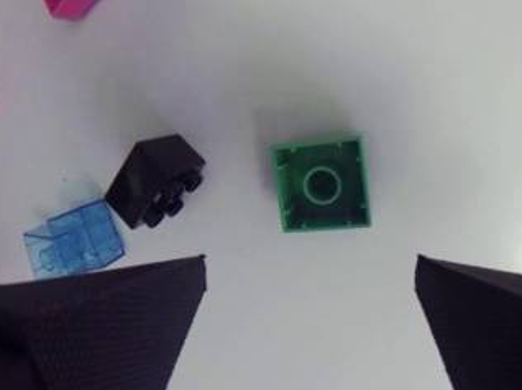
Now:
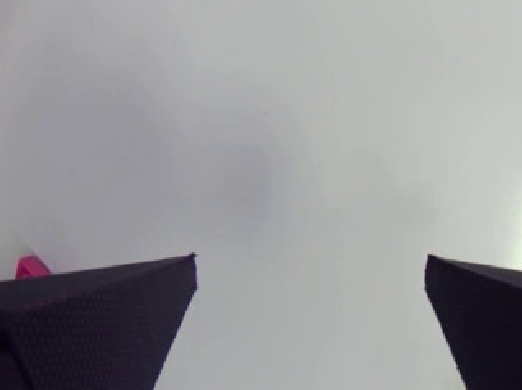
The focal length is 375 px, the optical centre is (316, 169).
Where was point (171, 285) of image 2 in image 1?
on the gripper
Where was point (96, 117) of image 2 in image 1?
out of view
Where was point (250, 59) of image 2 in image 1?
out of view
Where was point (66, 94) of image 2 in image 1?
out of view
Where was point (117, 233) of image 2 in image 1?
out of view
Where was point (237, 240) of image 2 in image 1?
out of view
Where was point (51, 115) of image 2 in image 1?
out of view
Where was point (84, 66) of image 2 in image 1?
out of view
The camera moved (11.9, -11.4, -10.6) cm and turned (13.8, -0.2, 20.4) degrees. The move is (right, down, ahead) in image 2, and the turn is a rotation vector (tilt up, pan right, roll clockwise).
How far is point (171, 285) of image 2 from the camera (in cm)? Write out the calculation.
Same point in image 1: it moves with the camera, so can't triangulate
Depth by eye ≈ 9.5 cm
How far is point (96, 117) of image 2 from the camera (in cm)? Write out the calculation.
Same point in image 1: out of view, so can't triangulate
Depth by eye ≈ 26.3 cm
